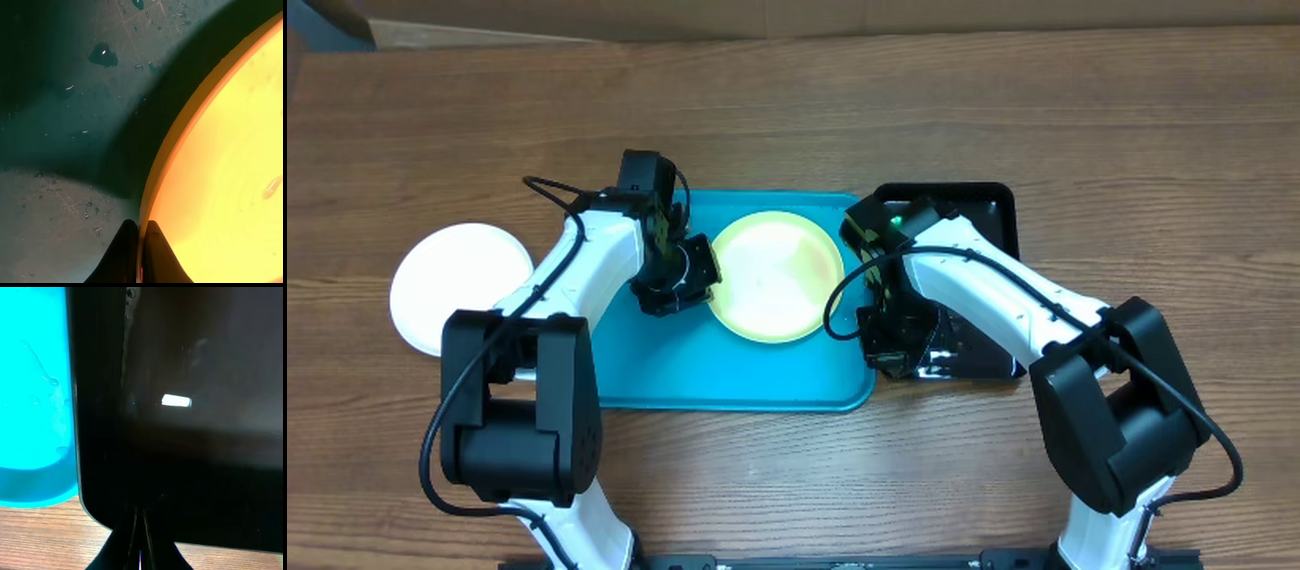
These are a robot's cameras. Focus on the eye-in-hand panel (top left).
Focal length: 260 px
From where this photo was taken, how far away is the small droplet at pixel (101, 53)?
~3.2 inches
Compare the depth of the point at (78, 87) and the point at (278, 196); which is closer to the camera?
the point at (78, 87)
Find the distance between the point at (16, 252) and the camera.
~4.1 inches
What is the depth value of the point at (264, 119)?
~4.1 inches
